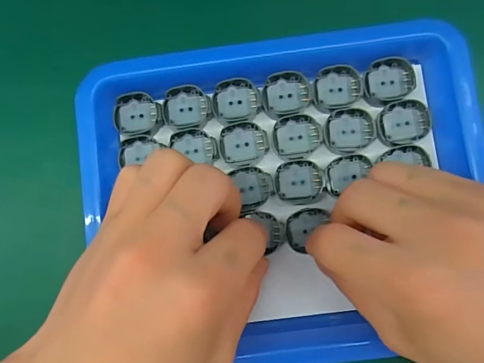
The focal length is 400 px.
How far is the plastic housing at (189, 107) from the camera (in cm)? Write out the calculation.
Edges: (163, 107), (210, 107)
Actual span ≈ 2.8 cm
Span in the image = 210 - 163 = 47 px
Depth = focal length * actual span / span in the image = 400 * 2.8 / 47 = 23.8 cm
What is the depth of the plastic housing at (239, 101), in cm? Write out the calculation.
Edges: (212, 102), (260, 102)
Actual span ≈ 2.8 cm
Span in the image = 260 - 212 = 48 px
Depth = focal length * actual span / span in the image = 400 * 2.8 / 48 = 23.3 cm
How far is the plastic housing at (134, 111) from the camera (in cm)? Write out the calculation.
Edges: (114, 113), (159, 113)
Actual span ≈ 2.7 cm
Span in the image = 159 - 114 = 45 px
Depth = focal length * actual span / span in the image = 400 * 2.7 / 45 = 24.0 cm
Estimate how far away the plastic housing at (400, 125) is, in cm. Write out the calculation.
Edges: (377, 122), (430, 122)
Actual span ≈ 3.0 cm
Span in the image = 430 - 377 = 53 px
Depth = focal length * actual span / span in the image = 400 * 3.0 / 53 = 22.6 cm
